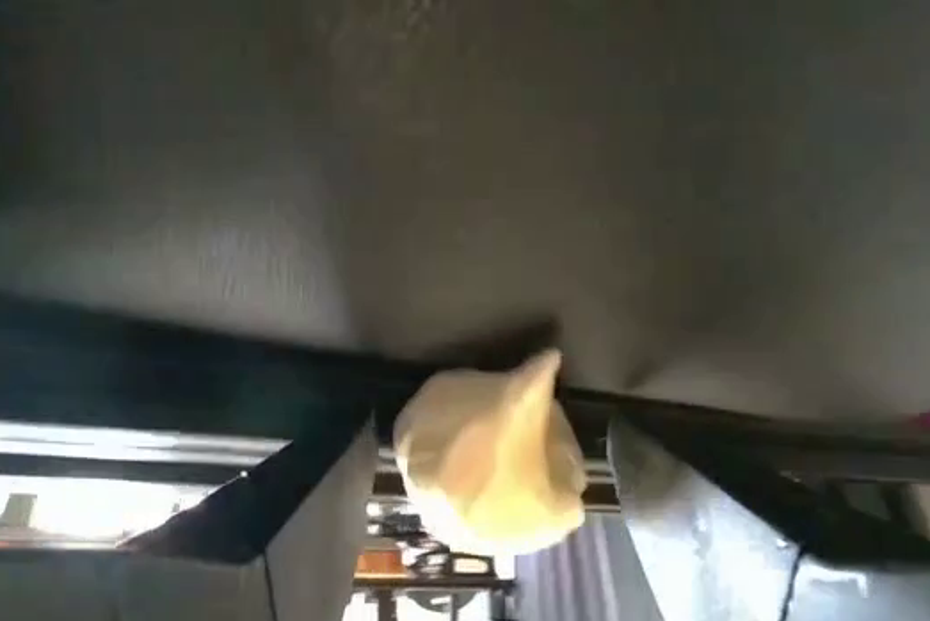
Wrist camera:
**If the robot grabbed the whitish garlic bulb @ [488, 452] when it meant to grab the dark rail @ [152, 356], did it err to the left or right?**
right

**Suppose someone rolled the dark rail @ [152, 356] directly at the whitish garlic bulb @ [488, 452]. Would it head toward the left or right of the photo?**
right

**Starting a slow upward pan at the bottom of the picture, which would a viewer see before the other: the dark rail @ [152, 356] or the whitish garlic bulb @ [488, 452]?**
the whitish garlic bulb

